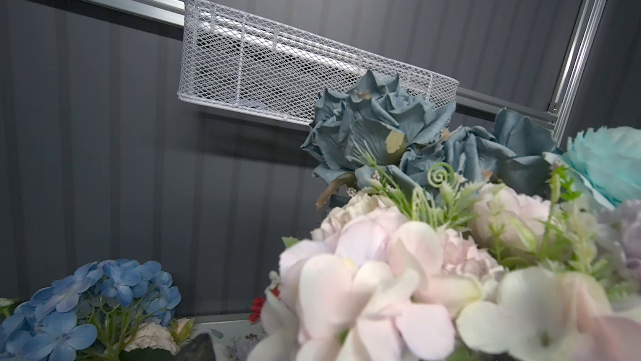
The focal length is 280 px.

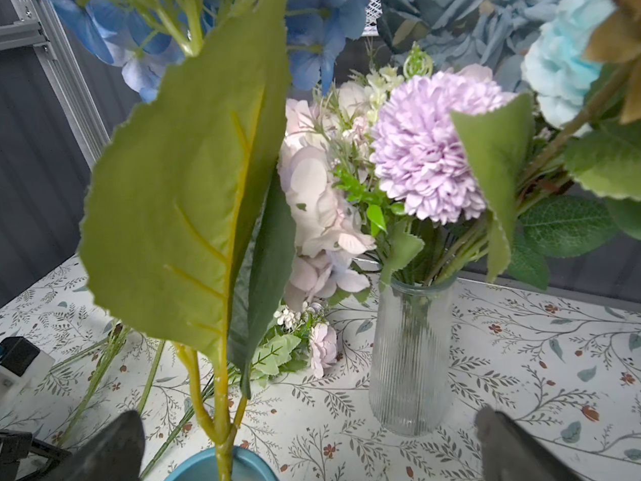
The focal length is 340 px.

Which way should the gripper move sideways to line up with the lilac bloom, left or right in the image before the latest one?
Left

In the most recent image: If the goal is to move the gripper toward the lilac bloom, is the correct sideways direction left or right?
Right

